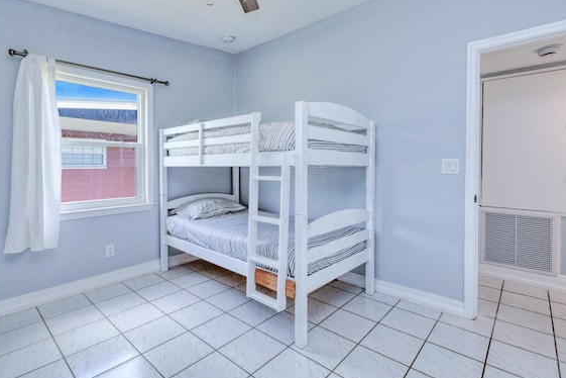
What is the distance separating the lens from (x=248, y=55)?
3.69m

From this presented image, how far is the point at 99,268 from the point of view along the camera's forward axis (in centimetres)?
283

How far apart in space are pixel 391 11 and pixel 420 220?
174cm

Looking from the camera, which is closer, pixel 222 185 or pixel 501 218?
pixel 501 218

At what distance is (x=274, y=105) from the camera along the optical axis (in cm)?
343

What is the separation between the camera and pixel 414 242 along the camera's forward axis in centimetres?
248

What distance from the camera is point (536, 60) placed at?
277 centimetres

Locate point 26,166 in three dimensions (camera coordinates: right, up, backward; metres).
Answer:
(-2.00, 0.18, -2.33)

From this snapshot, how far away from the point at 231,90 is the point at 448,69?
254 centimetres

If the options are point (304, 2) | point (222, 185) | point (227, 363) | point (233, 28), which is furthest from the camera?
point (222, 185)

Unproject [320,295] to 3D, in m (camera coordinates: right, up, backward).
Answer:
(0.33, -0.93, -2.66)

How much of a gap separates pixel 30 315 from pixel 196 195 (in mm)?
1752

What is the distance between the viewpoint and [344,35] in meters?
2.77

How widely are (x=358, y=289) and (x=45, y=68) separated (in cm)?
324

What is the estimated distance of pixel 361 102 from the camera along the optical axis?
8.92ft

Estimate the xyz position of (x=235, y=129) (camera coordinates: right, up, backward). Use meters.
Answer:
(-0.38, 0.48, -2.40)

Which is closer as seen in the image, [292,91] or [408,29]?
[408,29]

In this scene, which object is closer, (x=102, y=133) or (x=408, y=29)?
(x=408, y=29)

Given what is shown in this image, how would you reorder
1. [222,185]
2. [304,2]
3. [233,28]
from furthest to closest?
1. [222,185]
2. [233,28]
3. [304,2]

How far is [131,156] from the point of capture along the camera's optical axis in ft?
10.2

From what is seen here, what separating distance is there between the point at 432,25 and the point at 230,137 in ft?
5.88

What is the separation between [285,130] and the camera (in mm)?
2044

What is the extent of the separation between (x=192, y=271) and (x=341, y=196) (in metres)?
1.76
